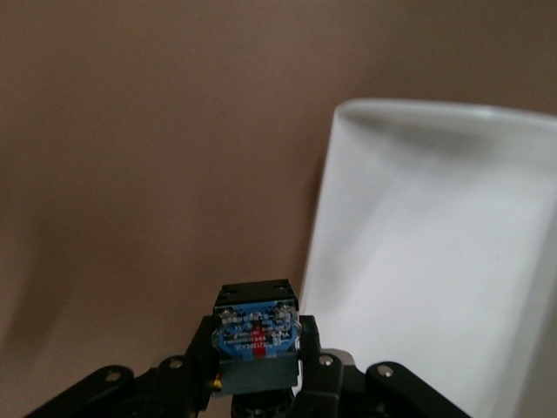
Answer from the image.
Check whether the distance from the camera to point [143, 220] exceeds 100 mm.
yes
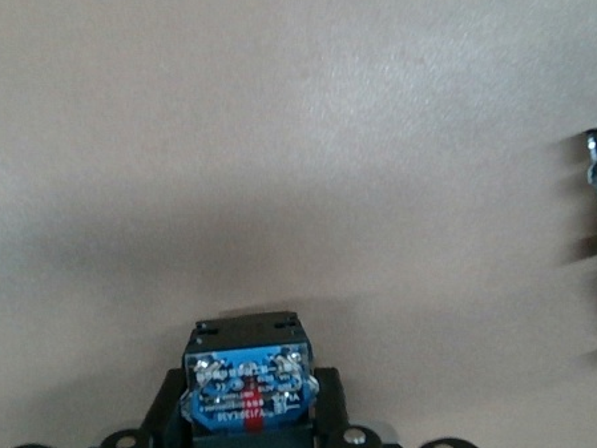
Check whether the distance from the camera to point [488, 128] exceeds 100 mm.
yes
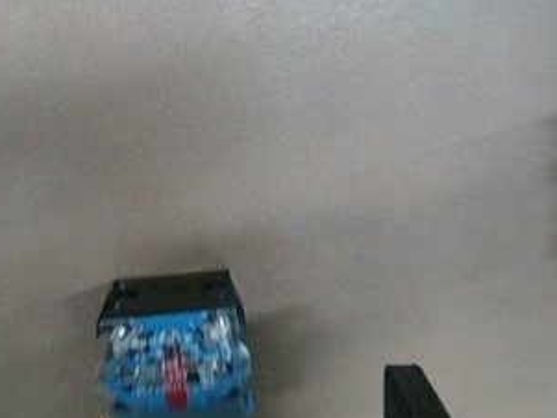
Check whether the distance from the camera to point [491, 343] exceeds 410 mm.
no
